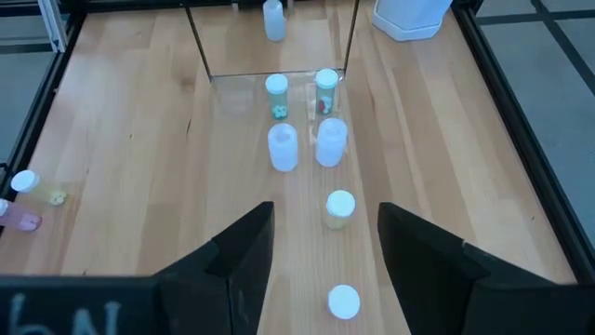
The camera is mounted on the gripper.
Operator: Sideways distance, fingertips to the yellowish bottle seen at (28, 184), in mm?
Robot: I'd say 332 mm to the left.
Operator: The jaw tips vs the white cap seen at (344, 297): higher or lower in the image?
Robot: The jaw tips are higher in the image.
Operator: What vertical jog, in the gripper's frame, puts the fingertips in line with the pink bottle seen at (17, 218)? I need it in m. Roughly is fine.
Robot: It's 0.13 m down.
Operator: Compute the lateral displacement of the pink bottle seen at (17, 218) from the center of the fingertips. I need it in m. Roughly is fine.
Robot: Roughly 0.36 m to the left.
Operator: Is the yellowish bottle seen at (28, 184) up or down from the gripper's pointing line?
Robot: You'd move down.
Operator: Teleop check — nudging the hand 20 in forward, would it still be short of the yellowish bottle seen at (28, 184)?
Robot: Nope
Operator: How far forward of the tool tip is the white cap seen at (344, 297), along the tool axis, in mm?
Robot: About 101 mm.
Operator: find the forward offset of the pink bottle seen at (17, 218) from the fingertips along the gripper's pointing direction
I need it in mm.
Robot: Around 223 mm to go.
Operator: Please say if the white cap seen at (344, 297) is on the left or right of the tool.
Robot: That's right.
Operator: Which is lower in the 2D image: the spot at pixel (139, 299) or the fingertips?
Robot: In the 2D image, the spot at pixel (139, 299) appears lower than the fingertips.
